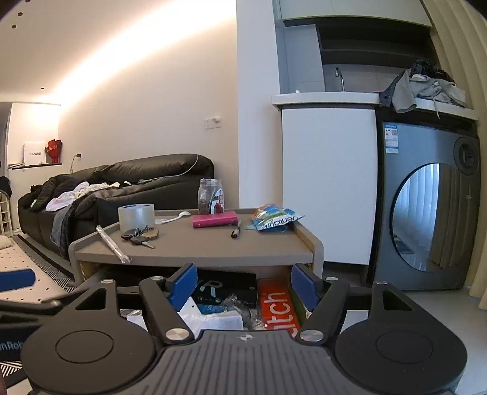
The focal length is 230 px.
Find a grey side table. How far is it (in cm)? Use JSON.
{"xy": [194, 252], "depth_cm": 33.9}
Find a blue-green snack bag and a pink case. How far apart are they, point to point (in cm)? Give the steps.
Blue-green snack bag: at (275, 220), depth ≈ 46.7 cm
Pink case: at (215, 219), depth ≈ 50.3 cm
Gap across the image ≈ 13.0 cm
Depth gap = 50.3 - 46.7 = 3.6 cm
Total distance = √(gap across the image² + depth gap²) = √(13.0² + 3.6²) = 13.5 cm
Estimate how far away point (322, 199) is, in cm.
100.6
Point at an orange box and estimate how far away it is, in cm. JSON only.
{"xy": [278, 306], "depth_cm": 32.6}
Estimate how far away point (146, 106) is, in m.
2.007
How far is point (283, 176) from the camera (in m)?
1.058
